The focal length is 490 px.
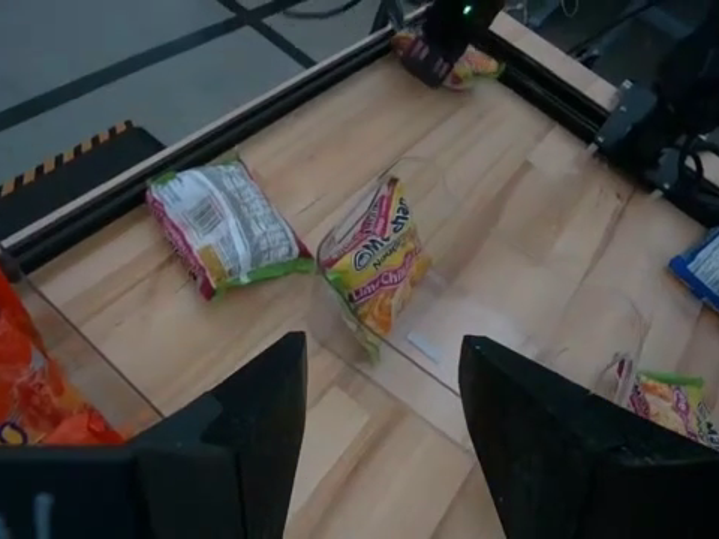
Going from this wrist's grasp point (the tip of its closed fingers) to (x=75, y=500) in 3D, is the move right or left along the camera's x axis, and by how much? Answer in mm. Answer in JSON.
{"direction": "left", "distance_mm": 28}

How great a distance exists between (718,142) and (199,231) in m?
3.099

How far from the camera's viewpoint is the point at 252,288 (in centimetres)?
44.7

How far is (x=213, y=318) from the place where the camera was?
422 millimetres

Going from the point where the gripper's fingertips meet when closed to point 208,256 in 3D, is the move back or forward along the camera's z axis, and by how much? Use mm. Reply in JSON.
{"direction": "forward", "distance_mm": 301}

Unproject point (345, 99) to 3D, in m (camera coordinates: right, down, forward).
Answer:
(-0.019, -0.218, 0.623)

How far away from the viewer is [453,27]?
56.3 centimetres

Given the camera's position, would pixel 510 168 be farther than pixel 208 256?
Yes

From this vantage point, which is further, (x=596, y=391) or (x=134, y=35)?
(x=134, y=35)

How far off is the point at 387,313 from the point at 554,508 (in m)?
0.334

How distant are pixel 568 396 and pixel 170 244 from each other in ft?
1.397

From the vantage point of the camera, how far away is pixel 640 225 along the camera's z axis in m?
0.654

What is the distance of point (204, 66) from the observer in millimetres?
1873

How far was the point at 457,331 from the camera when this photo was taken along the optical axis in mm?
488

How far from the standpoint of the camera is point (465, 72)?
655 millimetres

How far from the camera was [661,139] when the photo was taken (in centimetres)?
66.2

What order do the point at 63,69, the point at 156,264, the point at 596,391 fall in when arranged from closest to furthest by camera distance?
1. the point at 156,264
2. the point at 596,391
3. the point at 63,69

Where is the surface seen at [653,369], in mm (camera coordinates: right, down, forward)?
(320, 109, 531)

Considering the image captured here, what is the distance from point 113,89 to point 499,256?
1.650m

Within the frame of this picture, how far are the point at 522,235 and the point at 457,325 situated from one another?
16.5 cm

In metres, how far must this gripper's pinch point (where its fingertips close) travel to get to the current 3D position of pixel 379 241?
0.291

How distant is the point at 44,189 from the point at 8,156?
177 millimetres

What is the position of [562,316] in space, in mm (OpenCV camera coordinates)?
(222, 52, 536)

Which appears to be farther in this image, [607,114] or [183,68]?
[183,68]

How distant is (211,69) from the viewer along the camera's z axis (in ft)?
6.176

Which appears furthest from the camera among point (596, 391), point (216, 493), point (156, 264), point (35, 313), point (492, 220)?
point (492, 220)

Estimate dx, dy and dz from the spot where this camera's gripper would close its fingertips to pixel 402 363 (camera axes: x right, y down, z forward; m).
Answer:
(0.032, 0.067, 0.342)
